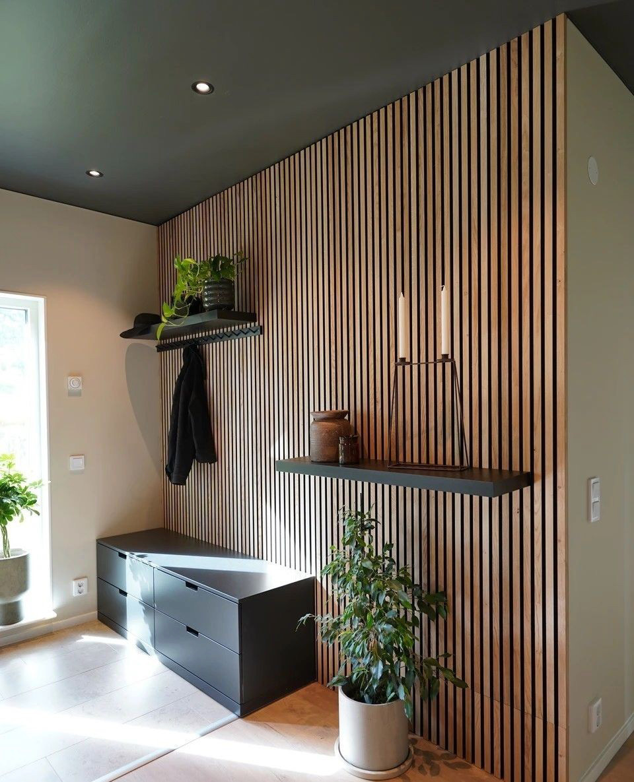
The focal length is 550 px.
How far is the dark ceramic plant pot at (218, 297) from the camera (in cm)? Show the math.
Endpoints: (201, 295), (235, 295)
Actual size: about 18.8 cm
Size in pixels = 235 - 201 = 34 px
Depth = focal length * actual size / size in pixels = 550 * 18.8 / 34 = 304.1 cm
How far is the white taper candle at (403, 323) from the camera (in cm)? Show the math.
Endpoints: (402, 292), (402, 361)
Actual size: about 26.2 cm
Size in pixels = 361 - 292 = 69 px
Depth = focal length * actual size / size in pixels = 550 * 26.2 / 69 = 208.8 cm
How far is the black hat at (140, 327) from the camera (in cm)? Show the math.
Endpoints: (120, 337), (160, 316)
Actual size: about 30.0 cm
Size in pixels = sqrt((160 - 120)^2 + (337 - 316)^2) = 45 px
Depth = focal length * actual size / size in pixels = 550 * 30.0 / 45 = 366.7 cm
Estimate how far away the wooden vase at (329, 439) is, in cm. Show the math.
Endpoints: (331, 410), (331, 463)
Actual size: about 23.1 cm
Size in pixels = 463 - 410 = 53 px
Depth = focal length * actual size / size in pixels = 550 * 23.1 / 53 = 239.7 cm
